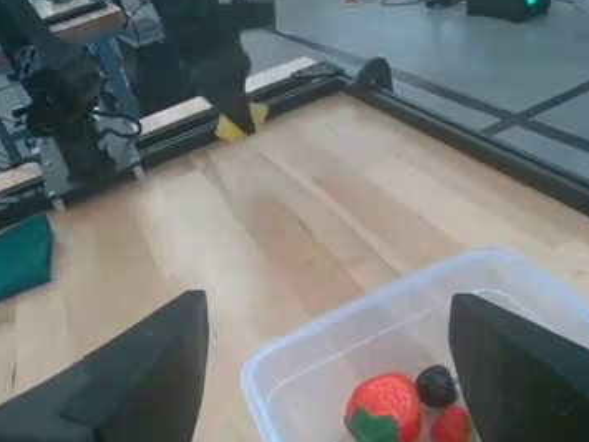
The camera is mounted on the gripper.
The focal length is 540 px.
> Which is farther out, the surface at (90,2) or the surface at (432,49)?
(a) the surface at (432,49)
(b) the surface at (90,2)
a
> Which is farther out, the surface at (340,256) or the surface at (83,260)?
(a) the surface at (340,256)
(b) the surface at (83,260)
b
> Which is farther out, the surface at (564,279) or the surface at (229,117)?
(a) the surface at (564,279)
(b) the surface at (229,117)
b
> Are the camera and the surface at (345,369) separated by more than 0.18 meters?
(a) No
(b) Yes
b
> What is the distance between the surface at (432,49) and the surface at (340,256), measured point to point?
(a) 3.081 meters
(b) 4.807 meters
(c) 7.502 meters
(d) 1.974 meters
a
